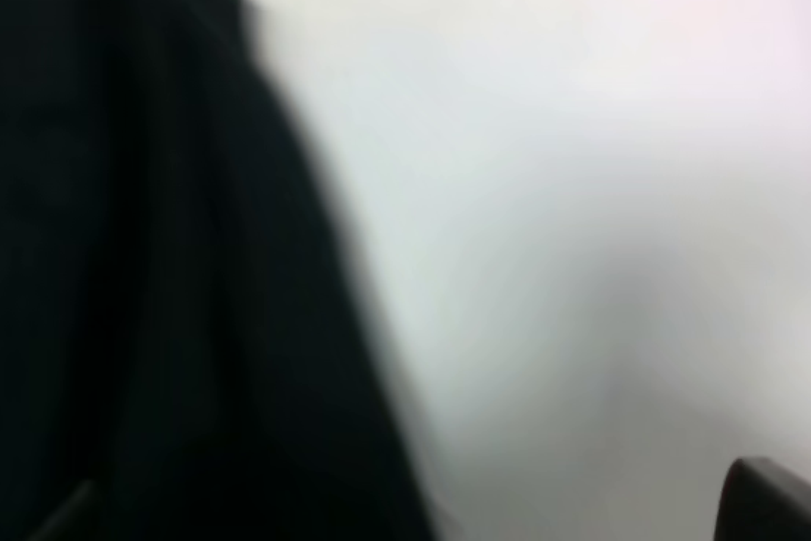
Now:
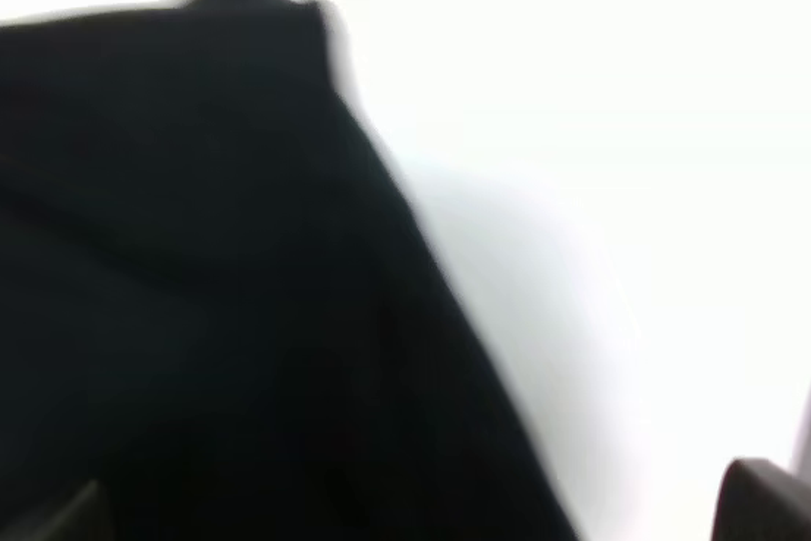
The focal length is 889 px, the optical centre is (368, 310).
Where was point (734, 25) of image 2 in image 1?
out of view
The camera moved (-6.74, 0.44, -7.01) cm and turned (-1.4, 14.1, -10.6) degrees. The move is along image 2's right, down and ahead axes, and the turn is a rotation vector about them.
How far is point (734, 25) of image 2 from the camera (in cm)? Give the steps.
In image 1: out of view, so can't triangulate
Depth ~ 35.3 cm
